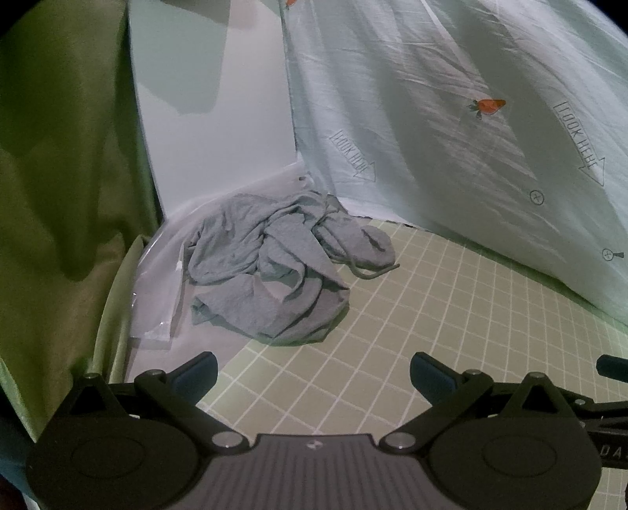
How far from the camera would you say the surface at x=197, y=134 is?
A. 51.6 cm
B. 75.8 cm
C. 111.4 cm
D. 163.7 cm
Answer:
A
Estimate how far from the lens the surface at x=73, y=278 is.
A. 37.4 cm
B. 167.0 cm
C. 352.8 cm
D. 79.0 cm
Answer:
A
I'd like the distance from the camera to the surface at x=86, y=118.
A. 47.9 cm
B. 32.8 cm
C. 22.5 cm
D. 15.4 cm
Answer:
B
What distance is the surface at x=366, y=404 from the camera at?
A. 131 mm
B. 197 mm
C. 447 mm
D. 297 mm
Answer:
D
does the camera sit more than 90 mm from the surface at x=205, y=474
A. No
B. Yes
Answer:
A
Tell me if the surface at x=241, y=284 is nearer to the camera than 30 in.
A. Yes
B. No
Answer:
A
